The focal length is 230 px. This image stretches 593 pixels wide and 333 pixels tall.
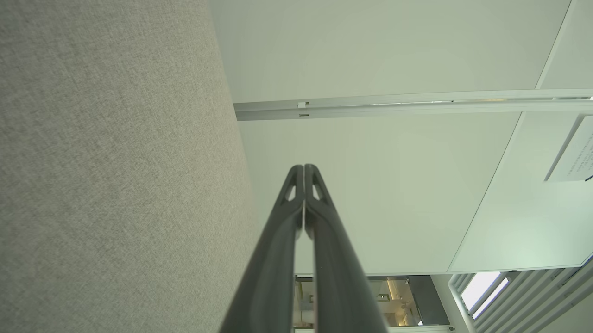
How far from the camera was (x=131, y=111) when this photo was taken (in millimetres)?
179

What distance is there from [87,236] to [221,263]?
218 mm

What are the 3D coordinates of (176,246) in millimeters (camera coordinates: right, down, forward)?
(-126, 93, 231)

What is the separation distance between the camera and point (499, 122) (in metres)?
0.787

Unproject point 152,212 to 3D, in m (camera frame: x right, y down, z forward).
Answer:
(-0.130, 0.049, 0.198)

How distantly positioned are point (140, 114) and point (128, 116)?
0.013m

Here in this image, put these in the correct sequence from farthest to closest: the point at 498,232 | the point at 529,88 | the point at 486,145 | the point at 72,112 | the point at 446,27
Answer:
the point at 498,232 → the point at 486,145 → the point at 529,88 → the point at 446,27 → the point at 72,112

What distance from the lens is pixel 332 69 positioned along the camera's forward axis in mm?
680

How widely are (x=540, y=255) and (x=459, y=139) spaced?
1.088m

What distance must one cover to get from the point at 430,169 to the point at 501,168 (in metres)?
0.304

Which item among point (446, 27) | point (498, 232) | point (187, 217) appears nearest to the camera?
point (187, 217)

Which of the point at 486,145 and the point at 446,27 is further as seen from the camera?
the point at 486,145

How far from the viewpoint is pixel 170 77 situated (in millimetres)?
229

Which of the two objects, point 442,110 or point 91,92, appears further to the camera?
point 442,110

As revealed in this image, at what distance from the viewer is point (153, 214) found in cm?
20.0

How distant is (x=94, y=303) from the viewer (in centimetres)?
14.5

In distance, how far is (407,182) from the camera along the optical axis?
93.5cm

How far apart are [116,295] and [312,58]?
66.9 cm

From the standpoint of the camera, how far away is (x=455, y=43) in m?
0.632

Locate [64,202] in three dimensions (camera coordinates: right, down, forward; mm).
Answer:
(-141, 28, 129)

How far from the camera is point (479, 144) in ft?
2.745

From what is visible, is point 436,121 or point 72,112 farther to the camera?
point 436,121

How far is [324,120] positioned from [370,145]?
0.673 feet
